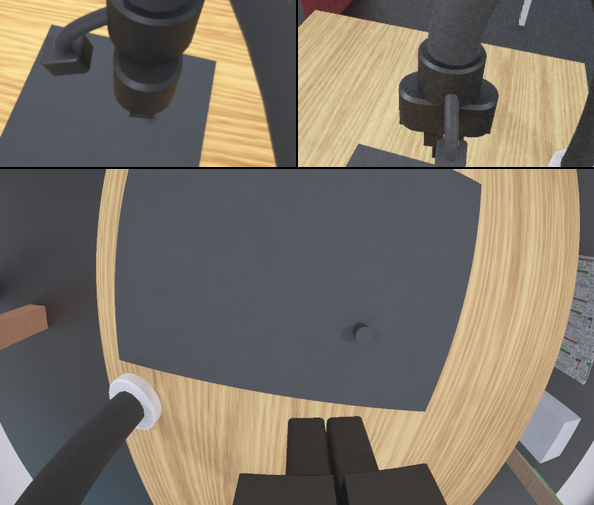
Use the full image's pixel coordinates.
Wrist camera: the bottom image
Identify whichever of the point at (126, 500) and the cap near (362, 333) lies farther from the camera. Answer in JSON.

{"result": "point at (126, 500)"}

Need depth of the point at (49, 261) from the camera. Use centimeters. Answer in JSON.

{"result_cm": 85}

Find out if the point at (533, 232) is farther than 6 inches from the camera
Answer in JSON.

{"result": true}

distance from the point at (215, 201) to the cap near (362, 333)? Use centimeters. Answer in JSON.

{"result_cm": 21}

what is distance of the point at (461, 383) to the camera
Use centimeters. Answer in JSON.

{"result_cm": 29}

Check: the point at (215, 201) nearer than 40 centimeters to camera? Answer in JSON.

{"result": true}

